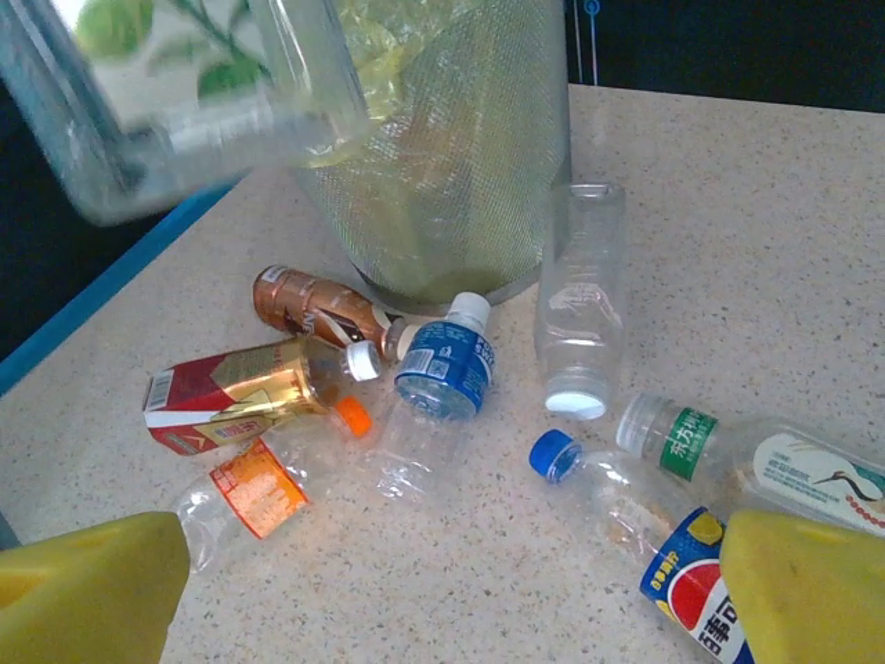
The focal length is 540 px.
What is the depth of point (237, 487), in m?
0.358
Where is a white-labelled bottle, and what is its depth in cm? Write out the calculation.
Location: (578, 324)
Edge pixels: (538, 301), (621, 302)
Apparent size = sqrt((621 - 538)**2 + (302 - 301)**2) = 83 px
Real size ~ 5.0 cm
Depth = focal length * real size / apparent size = 540 * 5.0 / 83 = 32.5 cm
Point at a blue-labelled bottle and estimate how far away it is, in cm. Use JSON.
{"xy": [610, 494], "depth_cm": 31.8}
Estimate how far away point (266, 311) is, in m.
0.462
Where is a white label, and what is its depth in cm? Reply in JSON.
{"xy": [794, 469], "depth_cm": 26.6}
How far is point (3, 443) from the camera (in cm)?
53.8
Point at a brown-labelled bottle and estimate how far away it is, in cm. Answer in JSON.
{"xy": [296, 303], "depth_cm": 44.9}
